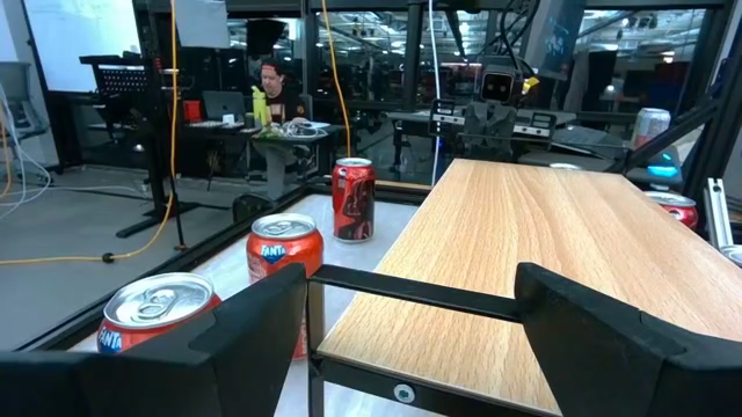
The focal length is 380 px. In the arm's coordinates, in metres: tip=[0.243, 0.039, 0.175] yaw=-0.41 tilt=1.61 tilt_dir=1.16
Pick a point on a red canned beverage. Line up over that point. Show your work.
Red canned beverage: at (284, 241)
Going straight down, the gripper lands at: (407, 302)
Gap right in the image: about -0.077 m
Gap up in the image: about 0.176 m
Image right, in the arm's axes = (cos(yaw), sin(yaw)) = (cos(-0.41), sin(-0.41)) = (0.917, -0.399)
Image up, in the arm's axes = (-sin(yaw), cos(yaw)) = (0.399, 0.917)
Move = gap right * image right + gap up * image up = -0.077 * (0.917, -0.399) + 0.176 * (0.399, 0.917) = (0.000, 0.192) m
Goal = tip + move = (0.243, 0.039) + (0.000, 0.192) = (0.243, 0.231) m
Length of the move = sqrt(0.000^2 + 0.192^2) = 0.192 m
Lined up to begin with (within 0.02 m)? 0.192 >= 0.02, so no
